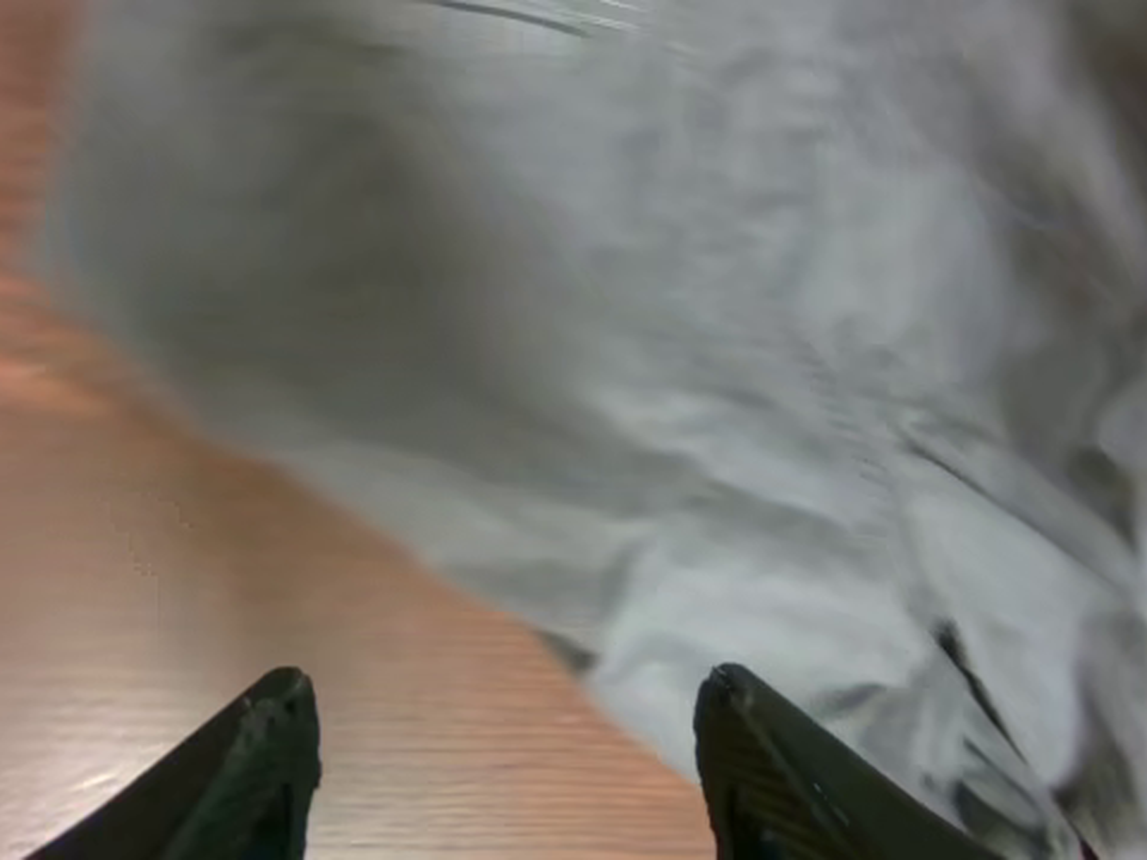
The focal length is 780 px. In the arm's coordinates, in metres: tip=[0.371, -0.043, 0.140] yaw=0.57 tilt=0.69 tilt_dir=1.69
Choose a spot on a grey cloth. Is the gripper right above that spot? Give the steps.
Grey cloth: pixel (725, 299)
Where the gripper would land: (338, 611)
Gap right in the image ≈ 0.138 m
Gap up in the image ≈ 0.113 m
Image right, in the arm's axes = (cos(yaw), sin(yaw)) = (cos(0.57), sin(0.57)) = (0.842, 0.540)
Image up, in the arm's axes = (-sin(yaw), cos(yaw)) = (-0.540, 0.842)
Move = gap right × image right + gap up × image up = 0.138 × (0.842, 0.540) + 0.113 × (-0.540, 0.842) = (0.055, 0.170) m
Goal = tip + move = (0.371, -0.043) + (0.055, 0.170) = (0.426, 0.127) m
Length of the move = √(0.055² + 0.170²) = 0.179 m
Lined up (within 0.02 m)? 0.179 ≥ 0.02, so no
